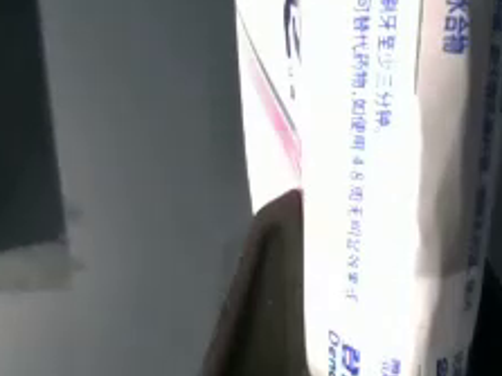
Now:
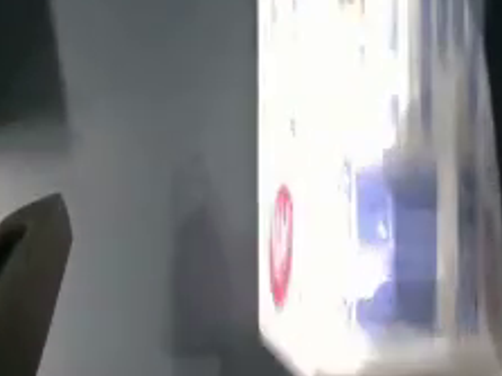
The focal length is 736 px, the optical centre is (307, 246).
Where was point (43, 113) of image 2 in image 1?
[40, 241]
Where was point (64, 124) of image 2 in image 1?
[64, 251]
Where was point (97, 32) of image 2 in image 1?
[102, 147]
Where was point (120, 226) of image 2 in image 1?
[123, 363]
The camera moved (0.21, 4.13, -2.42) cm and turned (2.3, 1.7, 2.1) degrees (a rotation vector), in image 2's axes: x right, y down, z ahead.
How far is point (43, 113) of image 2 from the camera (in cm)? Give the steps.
Same point in image 1: (40, 241)
Lens distortion: small
With the camera's turn undone = (40, 241) rotated by (-2.3, -1.7, -2.1) degrees = (15, 281)
Disparity in y = 281 − 113 = 168 px
Pixels from centre = 281 − 246 = 35 px
Depth = (focal length × move down − pixels from centre × move ahead) ÷ disparity = (736 × 4.13 − 35 × (-2.42)) ÷ 168 = (3039.68 − (-84.7)) ÷ 168 = 3124.38 ÷ 168 = 18.6 cm
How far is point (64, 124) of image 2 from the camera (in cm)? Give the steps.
Same point in image 1: (64, 251)
Lens distortion: small
With the camera's turn undone = (64, 251) rotated by (-2.3, -1.7, -2.1) degrees = (40, 290)
Disparity in y = 290 − 124 = 166 px
Pixels from centre = 290 − 246 = 44 px
Depth = (focal length × move down − pixels from centre × move ahead) ÷ disparity = (736 × 4.13 − 44 × (-2.42)) ÷ 166 = (3039.68 − (-106.48)) ÷ 166 = 3146.16 ÷ 166 = 19.0 cm
